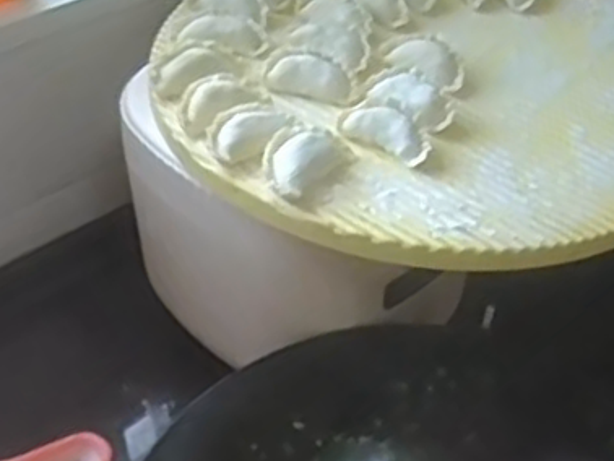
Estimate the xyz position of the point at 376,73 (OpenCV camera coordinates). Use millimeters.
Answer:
(47, -107, 640)

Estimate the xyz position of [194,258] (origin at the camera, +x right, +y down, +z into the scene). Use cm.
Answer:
(-7.6, 1.9, 66.3)

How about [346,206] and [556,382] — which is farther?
[556,382]

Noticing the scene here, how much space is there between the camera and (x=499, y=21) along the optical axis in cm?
71.0

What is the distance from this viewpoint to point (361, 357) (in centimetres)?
65.5

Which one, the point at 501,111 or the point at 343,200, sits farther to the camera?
the point at 501,111

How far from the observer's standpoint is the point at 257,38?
67.8 centimetres

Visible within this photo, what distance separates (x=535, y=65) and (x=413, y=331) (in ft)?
0.695

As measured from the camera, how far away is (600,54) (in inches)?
26.63

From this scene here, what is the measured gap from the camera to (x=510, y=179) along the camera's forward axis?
23.08 inches

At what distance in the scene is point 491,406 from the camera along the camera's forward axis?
2.096 feet

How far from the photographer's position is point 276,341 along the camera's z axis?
2.132ft

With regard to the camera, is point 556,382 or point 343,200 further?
point 556,382

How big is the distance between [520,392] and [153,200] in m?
0.282

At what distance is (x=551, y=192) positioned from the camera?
57.7cm

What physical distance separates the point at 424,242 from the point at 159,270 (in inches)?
10.38

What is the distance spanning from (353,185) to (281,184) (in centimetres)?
4.6

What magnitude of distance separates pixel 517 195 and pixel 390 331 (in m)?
0.141

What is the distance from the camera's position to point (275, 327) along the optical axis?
64.5 centimetres

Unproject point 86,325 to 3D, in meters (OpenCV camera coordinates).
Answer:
(-0.197, 0.085, 0.892)

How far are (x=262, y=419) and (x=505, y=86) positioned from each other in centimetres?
28.2
